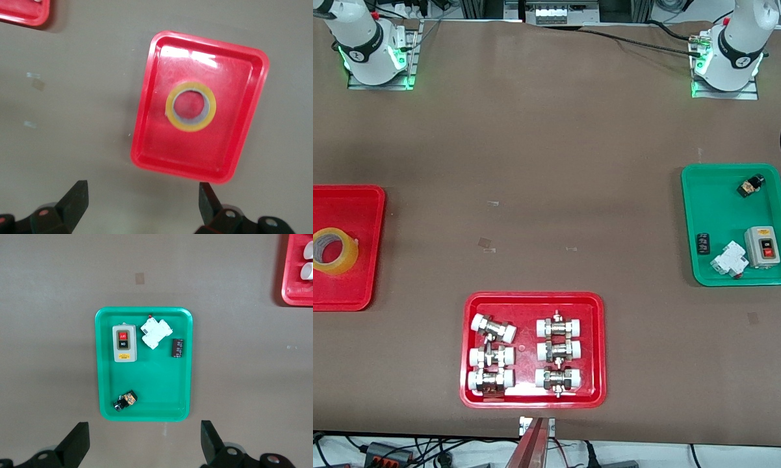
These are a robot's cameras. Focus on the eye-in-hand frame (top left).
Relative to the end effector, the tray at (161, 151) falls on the right.
